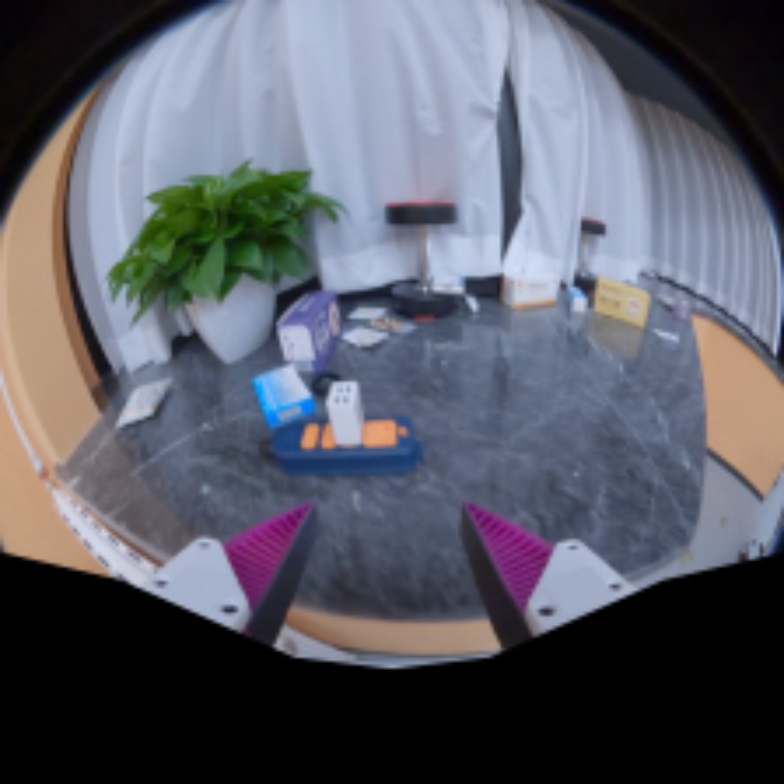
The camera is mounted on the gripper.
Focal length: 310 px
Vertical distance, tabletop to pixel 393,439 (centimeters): 3.4
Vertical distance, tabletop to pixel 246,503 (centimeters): 0.0
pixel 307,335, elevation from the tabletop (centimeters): 7.4
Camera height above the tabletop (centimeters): 26.7
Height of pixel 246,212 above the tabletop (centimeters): 29.2
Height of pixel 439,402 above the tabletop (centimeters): 0.0
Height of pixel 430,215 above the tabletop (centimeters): 23.7
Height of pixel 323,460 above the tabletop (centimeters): 2.3
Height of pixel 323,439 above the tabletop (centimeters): 3.3
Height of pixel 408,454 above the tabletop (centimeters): 2.7
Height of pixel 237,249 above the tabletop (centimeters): 23.3
